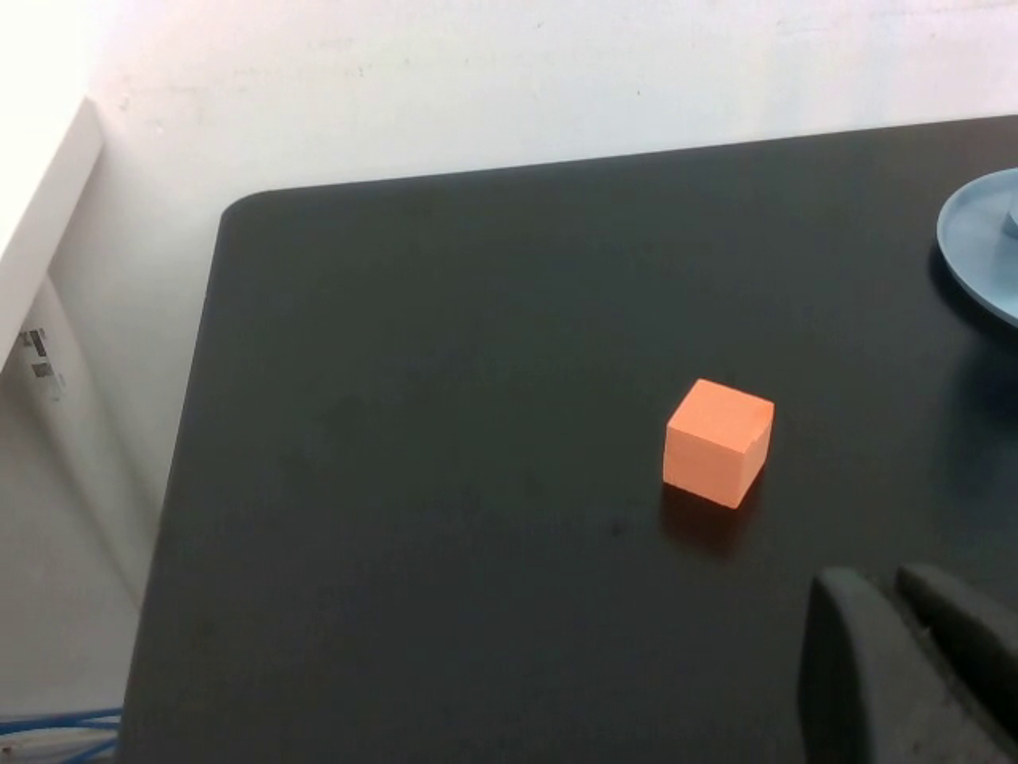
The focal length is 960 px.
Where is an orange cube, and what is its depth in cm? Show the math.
Pixel: (719, 428)
Opposite edges: (699, 494), (733, 391)
Apparent size = √((733 - 699)² + (494 - 391)²) = 108 px
Physical size ≈ 4.9 cm
Distance = focal length · physical size / apparent size = 960 · 4.9 / 108 = 43.6 cm
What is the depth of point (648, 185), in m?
0.64
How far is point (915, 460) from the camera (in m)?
0.45
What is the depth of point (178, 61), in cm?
60.7
